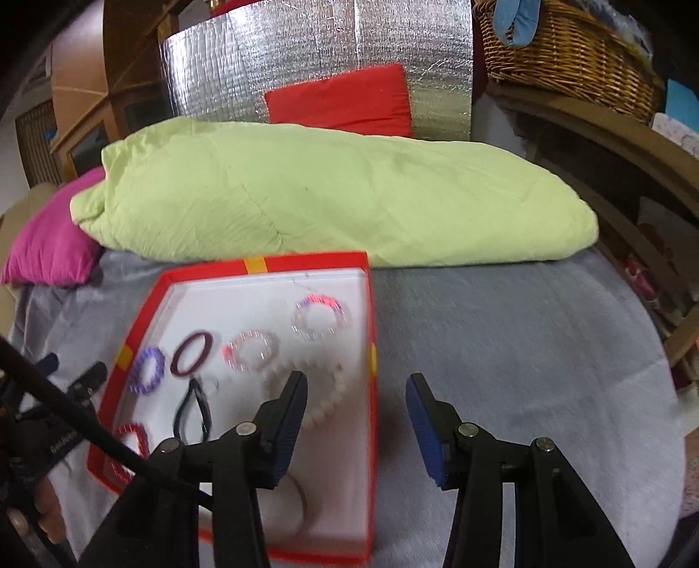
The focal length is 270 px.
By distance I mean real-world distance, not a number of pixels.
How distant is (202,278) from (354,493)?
11.31 inches

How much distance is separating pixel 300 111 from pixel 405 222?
0.613m

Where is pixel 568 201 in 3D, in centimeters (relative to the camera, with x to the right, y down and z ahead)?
(25.6, -12.8, 22.5)

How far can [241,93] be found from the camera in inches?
23.18

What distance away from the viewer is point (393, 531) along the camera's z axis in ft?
0.421

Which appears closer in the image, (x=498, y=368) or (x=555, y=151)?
(x=498, y=368)

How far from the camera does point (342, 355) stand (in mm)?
220

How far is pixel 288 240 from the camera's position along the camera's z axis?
0.286 metres

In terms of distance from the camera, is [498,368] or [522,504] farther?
[498,368]

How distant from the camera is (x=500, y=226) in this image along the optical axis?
0.814 ft

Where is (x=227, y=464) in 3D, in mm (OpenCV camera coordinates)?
(-35, 43, 59)

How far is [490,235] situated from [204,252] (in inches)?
13.41

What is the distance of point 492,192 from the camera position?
0.246 m

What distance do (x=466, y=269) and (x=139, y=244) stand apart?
0.439 metres

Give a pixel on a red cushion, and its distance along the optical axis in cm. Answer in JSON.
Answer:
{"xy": [341, 103], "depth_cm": 57.3}

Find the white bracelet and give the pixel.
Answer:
(328, 402)

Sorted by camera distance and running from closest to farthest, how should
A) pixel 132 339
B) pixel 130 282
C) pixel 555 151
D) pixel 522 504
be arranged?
pixel 522 504, pixel 132 339, pixel 130 282, pixel 555 151

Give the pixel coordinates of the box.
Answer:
(367, 308)

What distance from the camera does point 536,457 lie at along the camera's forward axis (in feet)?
0.192

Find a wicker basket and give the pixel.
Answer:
(564,48)

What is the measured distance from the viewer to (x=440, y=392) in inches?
7.74
